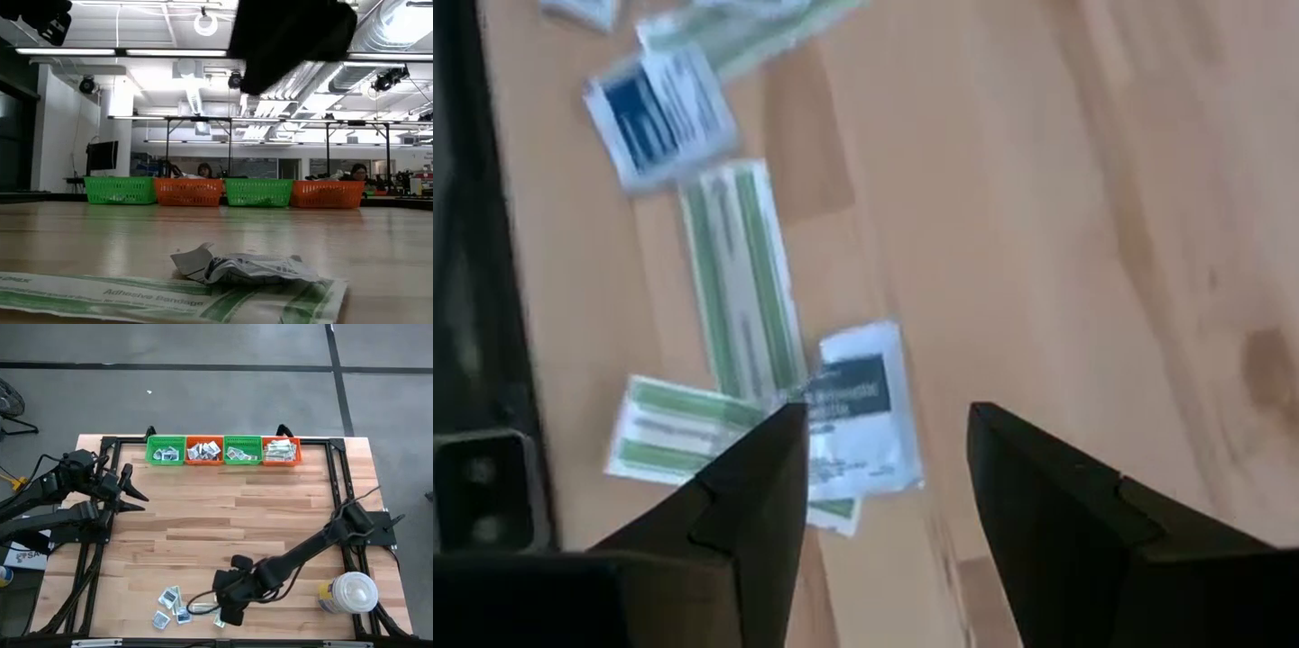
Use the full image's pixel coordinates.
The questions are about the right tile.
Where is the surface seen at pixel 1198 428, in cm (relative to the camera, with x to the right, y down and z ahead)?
(10.7, 3.4, 19.1)

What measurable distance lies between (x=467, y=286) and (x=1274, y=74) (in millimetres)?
301

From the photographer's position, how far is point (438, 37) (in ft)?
0.772

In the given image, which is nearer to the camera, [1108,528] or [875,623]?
[1108,528]

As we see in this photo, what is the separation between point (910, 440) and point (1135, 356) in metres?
0.079

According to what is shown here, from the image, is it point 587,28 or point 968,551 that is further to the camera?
point 587,28

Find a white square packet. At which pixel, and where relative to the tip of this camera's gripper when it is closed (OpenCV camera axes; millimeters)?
(857, 405), offset (-9, 10, 92)

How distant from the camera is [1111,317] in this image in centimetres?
19.8

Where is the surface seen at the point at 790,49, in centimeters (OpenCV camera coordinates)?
(-2.8, -10.4, 21.8)

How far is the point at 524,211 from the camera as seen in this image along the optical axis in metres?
0.223

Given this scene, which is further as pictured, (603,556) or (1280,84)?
(1280,84)

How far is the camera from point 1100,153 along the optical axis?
203mm

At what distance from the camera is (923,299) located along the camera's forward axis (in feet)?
0.669

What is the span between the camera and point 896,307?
205 mm

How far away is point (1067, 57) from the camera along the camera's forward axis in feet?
0.682

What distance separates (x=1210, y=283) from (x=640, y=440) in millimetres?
199

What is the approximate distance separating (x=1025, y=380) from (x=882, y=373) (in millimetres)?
48

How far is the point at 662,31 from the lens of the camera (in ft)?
0.732

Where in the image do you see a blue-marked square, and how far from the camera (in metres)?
(659,110), 0.220 metres
